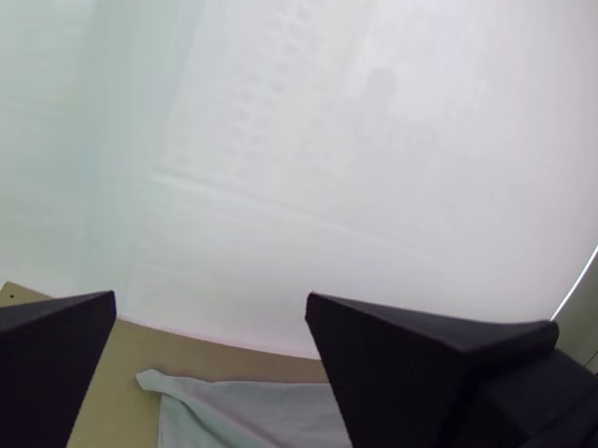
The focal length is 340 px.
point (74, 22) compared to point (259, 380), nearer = point (74, 22)
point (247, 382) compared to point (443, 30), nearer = point (443, 30)
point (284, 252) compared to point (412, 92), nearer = point (412, 92)
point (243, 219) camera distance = 439 mm
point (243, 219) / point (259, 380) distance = 249 mm
